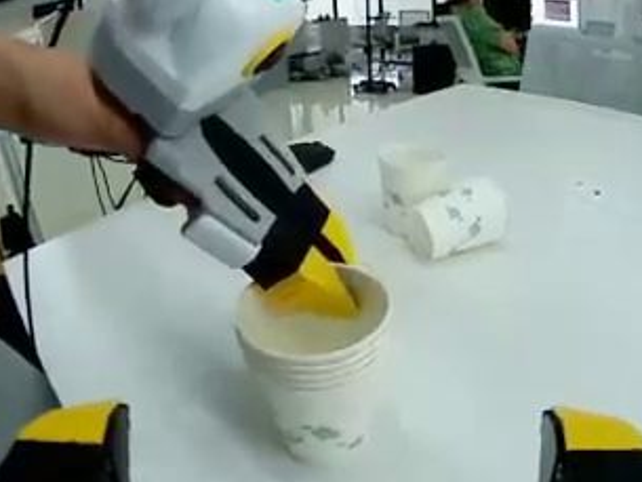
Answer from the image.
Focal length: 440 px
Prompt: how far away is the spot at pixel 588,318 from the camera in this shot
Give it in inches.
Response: 12.4 inches.

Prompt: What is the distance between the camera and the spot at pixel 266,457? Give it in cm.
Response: 24.4 centimeters.

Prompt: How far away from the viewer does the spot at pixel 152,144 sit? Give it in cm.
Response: 17.3 centimeters.

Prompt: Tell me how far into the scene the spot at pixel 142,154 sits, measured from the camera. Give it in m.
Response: 0.183 meters.

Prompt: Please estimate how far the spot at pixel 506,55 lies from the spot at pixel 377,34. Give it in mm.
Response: 3154 millimeters.

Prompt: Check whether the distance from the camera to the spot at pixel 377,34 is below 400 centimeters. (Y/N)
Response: N.

